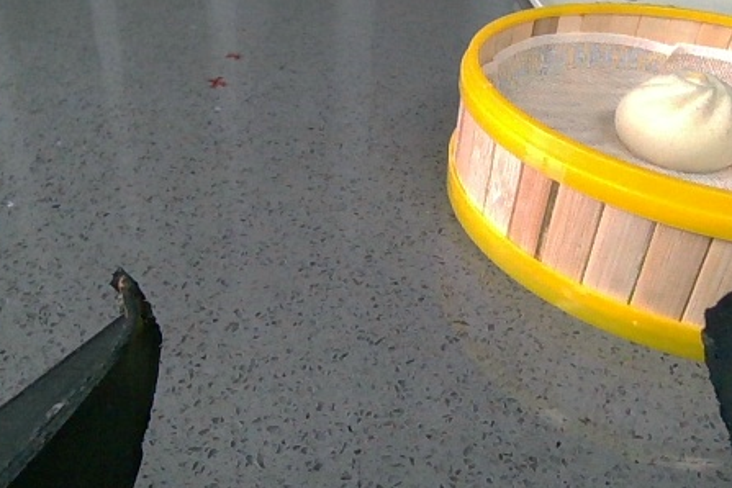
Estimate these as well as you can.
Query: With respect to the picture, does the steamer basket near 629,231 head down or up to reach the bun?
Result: Up
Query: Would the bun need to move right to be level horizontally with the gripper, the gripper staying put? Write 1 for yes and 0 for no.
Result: 0
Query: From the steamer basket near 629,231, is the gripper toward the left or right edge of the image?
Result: Left
